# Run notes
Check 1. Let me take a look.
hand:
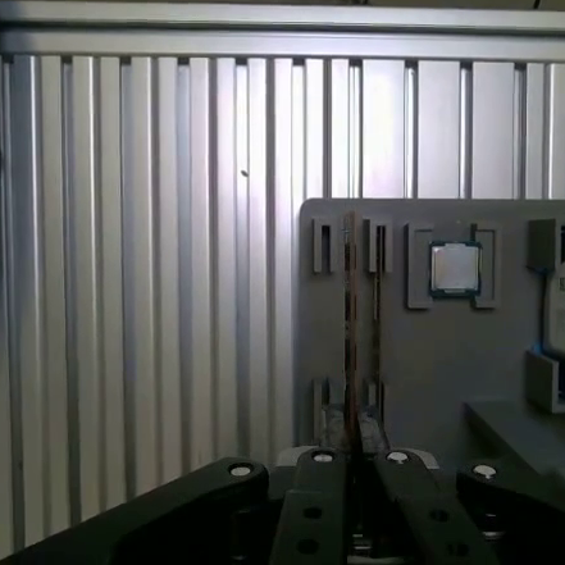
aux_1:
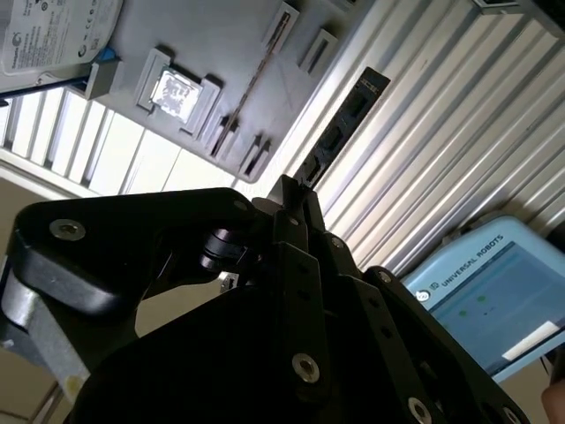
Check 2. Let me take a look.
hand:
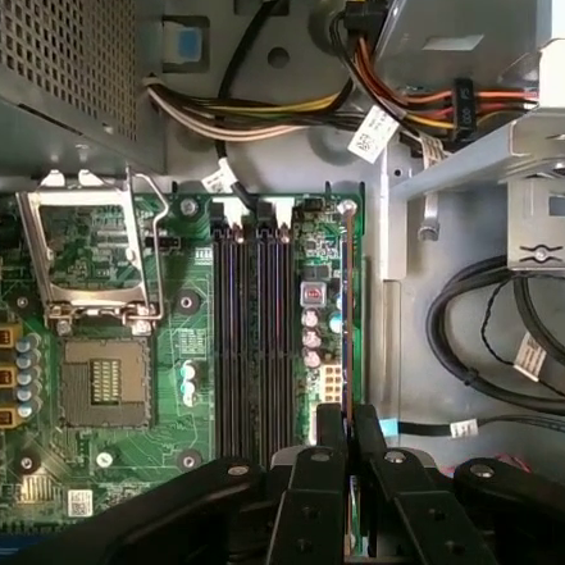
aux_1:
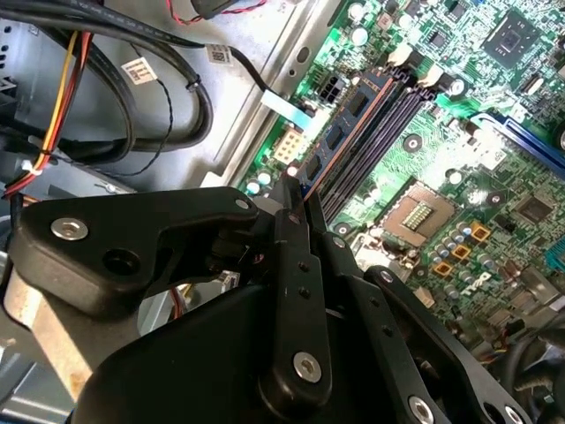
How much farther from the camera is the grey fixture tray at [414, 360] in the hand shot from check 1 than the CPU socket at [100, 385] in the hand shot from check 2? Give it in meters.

0.121

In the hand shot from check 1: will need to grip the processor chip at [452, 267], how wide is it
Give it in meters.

0.032

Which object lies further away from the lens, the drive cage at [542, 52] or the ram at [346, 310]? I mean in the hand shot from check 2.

ram

